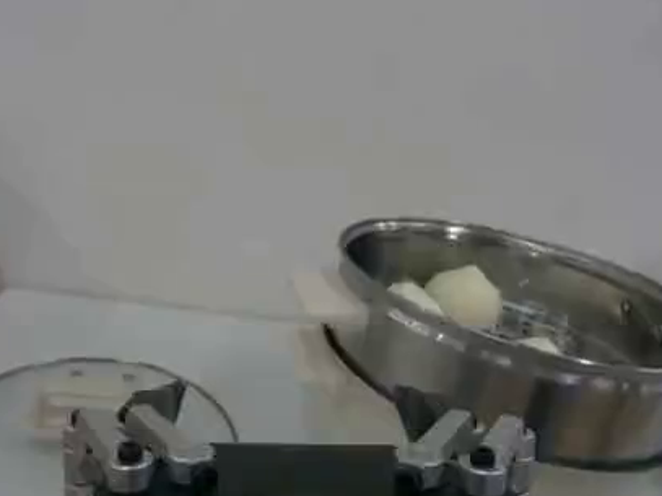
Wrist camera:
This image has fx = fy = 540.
Let me know the depth of point (254, 116).
Options: 119.8 cm | 67.0 cm
-> 67.0 cm
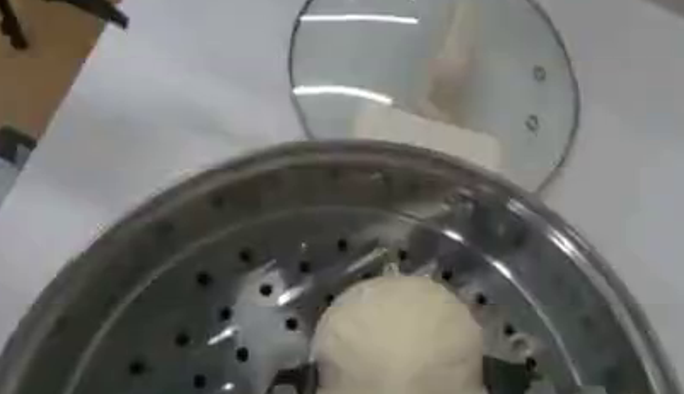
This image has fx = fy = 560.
Let me know the depth of point (659, 273).
Options: 73.2 cm | 48.9 cm
-> 48.9 cm
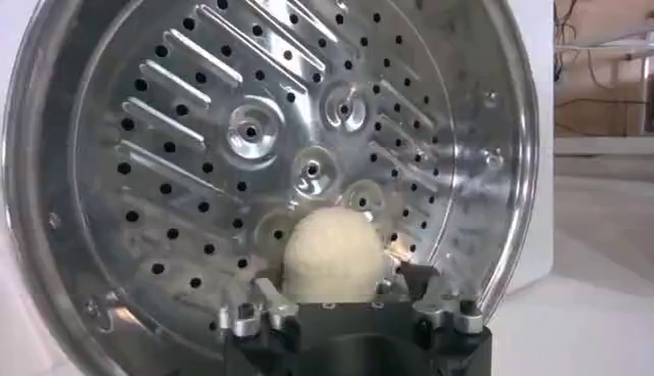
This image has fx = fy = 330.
Let me know the depth of point (66, 265).
Options: 7.1 cm | 3.9 cm | 13.0 cm
-> 13.0 cm
